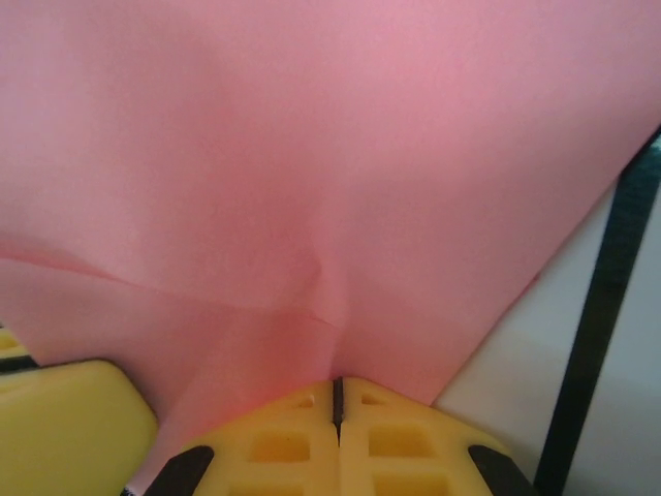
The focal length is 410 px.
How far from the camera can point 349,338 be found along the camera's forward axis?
3.25 inches

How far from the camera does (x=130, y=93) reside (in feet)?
0.262

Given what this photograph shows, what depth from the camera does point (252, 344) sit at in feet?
0.303

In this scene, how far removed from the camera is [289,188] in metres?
0.078

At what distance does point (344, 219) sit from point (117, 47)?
0.179ft

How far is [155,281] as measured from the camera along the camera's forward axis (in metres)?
0.092

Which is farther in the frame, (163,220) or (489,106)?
(163,220)

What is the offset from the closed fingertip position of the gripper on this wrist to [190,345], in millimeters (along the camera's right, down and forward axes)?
(-35, -13, 2)

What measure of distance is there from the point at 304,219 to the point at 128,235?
4.1 cm

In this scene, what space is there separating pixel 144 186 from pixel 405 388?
0.223 ft

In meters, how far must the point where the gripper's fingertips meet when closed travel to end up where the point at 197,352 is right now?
0.035

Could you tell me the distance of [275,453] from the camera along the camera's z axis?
0.232 ft

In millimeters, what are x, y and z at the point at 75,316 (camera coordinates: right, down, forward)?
(-57, 14, 90)

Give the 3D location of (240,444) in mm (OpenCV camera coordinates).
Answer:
(-14, 31, 65)

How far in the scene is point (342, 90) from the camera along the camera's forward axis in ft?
0.215

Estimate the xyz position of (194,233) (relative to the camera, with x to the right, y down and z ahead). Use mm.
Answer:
(-29, -4, 87)

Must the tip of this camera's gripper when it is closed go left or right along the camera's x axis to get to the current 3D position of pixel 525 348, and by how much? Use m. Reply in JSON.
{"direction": "right", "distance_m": 0.027}

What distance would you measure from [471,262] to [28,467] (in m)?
0.066

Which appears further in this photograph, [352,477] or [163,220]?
[163,220]

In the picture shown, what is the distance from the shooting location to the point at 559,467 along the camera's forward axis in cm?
6.1

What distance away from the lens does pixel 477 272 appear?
0.062 meters

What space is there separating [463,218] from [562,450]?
0.124ft
